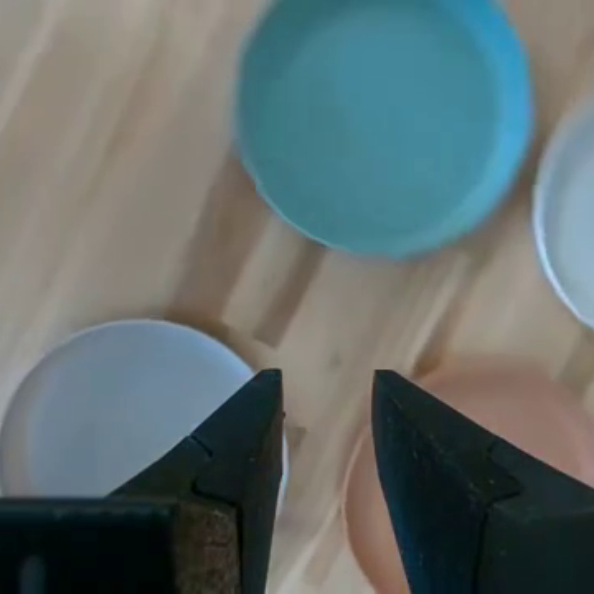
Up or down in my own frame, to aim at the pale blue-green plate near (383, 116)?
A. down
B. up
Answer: B
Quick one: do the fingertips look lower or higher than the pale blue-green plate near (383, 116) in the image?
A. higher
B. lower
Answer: B
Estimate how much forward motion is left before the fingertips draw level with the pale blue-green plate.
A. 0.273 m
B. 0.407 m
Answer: A
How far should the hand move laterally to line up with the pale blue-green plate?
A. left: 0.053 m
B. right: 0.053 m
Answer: B
